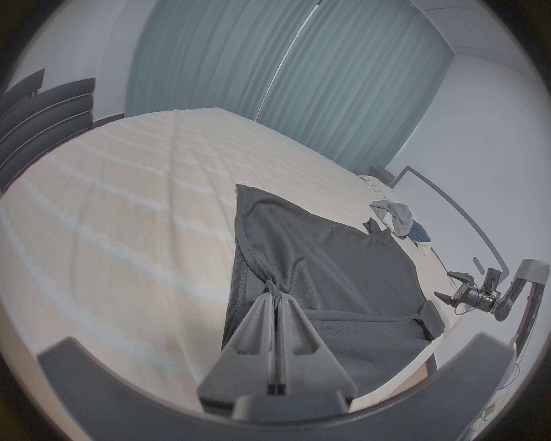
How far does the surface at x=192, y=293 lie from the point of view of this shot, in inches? 4.8 inches.
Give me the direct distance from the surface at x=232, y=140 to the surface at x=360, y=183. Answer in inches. 43.5 inches.
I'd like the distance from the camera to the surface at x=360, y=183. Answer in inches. 44.9 inches.
